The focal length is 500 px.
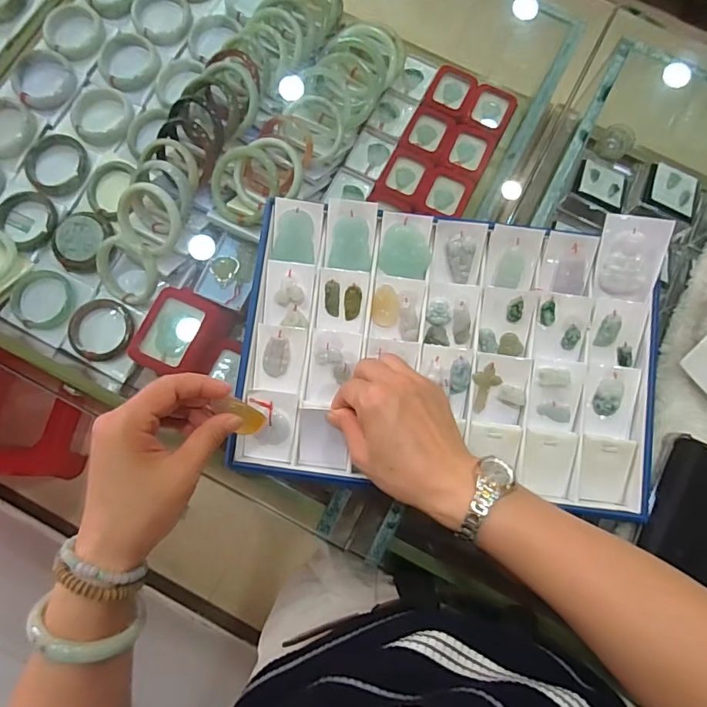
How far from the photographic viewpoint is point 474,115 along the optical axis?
59.9 cm

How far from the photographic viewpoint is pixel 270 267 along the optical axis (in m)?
0.43

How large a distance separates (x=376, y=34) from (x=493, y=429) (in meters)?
0.47

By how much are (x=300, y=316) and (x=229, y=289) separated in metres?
0.14

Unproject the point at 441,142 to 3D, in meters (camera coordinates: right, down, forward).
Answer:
(0.106, -0.254, 0.595)

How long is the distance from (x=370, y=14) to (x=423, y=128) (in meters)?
0.91

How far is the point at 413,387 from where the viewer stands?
1.132 feet

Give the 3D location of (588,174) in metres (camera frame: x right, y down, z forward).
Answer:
(0.272, -0.208, 0.575)

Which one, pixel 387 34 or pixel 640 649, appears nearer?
pixel 640 649

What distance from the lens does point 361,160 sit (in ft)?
1.96

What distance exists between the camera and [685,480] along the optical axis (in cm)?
41.7

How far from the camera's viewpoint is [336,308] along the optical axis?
440 millimetres

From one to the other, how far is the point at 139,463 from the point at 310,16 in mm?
507

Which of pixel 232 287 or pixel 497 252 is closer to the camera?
pixel 497 252

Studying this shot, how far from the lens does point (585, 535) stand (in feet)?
0.99

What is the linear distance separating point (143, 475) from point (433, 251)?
29.0 centimetres

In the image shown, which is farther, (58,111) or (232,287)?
(58,111)

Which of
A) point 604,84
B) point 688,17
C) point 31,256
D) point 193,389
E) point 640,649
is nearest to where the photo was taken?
point 640,649

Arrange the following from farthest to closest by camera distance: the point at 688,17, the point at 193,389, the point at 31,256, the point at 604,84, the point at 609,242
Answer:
the point at 688,17, the point at 31,256, the point at 604,84, the point at 609,242, the point at 193,389

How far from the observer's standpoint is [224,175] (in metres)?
0.54

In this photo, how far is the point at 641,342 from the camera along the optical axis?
1.399 feet

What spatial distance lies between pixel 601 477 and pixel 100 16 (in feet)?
2.50

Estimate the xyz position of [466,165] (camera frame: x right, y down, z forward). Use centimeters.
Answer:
(13.4, -22.4, 59.0)
